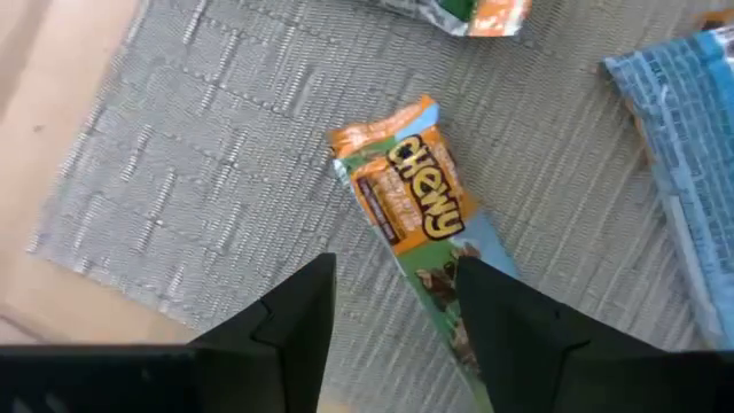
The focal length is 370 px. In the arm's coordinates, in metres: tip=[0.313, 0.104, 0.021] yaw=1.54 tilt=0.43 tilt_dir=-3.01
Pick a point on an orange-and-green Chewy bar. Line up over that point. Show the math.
Orange-and-green Chewy bar: pixel (414, 218)
Spot straight below the gripper: (403, 271)
Offset right in the picture ~ 0.003 m
Offset up in the picture ~ 0.017 m
Picture right, in the arm's axes = (cos(yaw), sin(yaw)) = (cos(1.54), sin(1.54)) = (0.031, 1.000)
Picture up, in the arm's axes = (-sin(yaw), cos(yaw)) = (-1.000, 0.031)
Move = offset right * picture right + offset up * picture up = 0.003 * (0.031, 1.000) + 0.017 * (-1.000, 0.031) = (-0.017, 0.004) m
Target = tip + move = (0.313, 0.104) + (-0.017, 0.004) = (0.296, 0.108) m
Distance to move = sqrt((-0.017)**2 + 0.004**2) = 0.017 m
Lined up to begin with (within 0.02 m)? 0.017 < 0.02, so yes
